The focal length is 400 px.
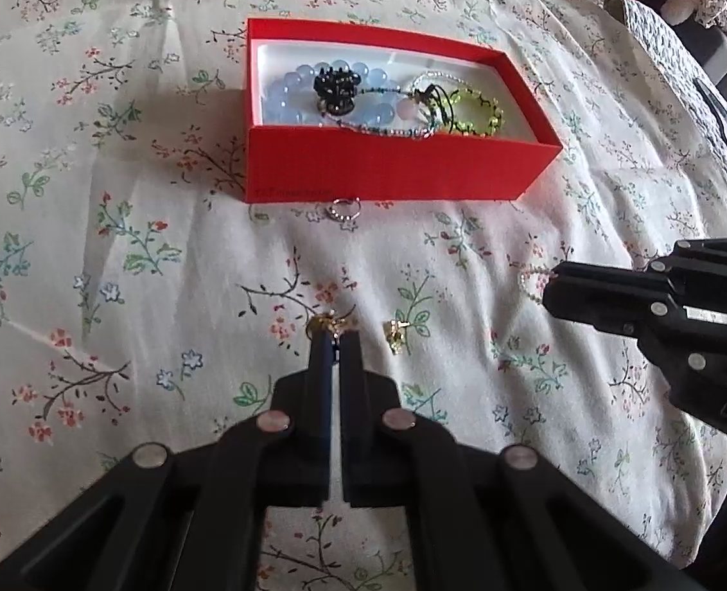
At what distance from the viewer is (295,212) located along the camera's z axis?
0.201m

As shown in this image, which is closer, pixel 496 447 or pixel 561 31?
pixel 496 447

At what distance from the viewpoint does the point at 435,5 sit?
0.321 meters

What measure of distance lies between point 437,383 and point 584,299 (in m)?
0.082

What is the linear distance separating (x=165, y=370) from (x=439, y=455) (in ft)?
0.412

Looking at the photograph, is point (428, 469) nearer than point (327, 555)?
Yes

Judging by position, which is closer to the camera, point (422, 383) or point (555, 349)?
point (422, 383)

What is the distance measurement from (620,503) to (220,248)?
26.9 cm

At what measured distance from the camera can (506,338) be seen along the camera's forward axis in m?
0.208

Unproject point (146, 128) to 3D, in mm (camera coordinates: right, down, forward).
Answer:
(-126, -94, 190)

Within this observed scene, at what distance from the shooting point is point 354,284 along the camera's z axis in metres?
0.192

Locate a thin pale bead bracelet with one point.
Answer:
(528, 282)

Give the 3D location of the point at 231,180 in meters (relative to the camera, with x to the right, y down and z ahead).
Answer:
(-0.071, -0.061, 0.197)

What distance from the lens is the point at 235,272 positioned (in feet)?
0.577

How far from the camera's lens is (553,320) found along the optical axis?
0.217 meters

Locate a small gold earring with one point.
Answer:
[327, 322]

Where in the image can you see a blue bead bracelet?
(280, 99)

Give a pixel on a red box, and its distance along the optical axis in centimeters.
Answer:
(383, 167), 19.1 centimeters

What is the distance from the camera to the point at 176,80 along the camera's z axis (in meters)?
0.206

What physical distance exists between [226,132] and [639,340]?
0.233 meters

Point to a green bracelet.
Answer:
[474, 114]

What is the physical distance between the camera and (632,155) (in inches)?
12.83

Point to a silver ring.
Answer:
(343, 211)
